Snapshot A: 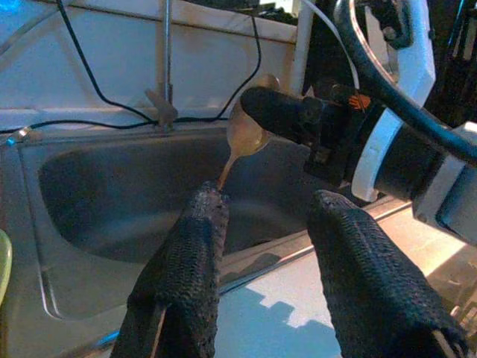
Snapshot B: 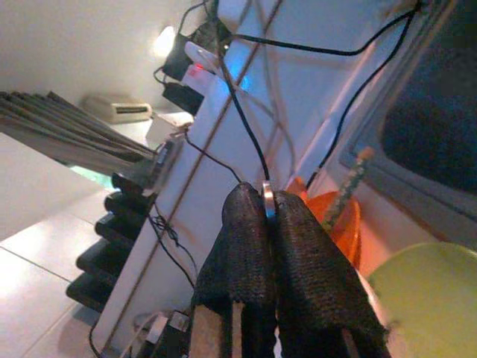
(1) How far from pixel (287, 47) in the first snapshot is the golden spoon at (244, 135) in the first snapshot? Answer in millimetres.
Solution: 586 mm
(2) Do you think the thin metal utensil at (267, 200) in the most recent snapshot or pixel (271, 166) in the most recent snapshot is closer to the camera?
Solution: the thin metal utensil at (267, 200) in the most recent snapshot
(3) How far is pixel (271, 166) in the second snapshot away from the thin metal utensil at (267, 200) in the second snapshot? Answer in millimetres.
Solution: 449 mm
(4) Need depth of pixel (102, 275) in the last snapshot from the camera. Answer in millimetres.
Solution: 637 mm
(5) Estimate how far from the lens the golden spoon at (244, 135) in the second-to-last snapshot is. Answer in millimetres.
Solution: 227 mm
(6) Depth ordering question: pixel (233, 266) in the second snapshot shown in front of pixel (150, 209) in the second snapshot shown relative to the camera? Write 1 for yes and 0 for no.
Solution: 1
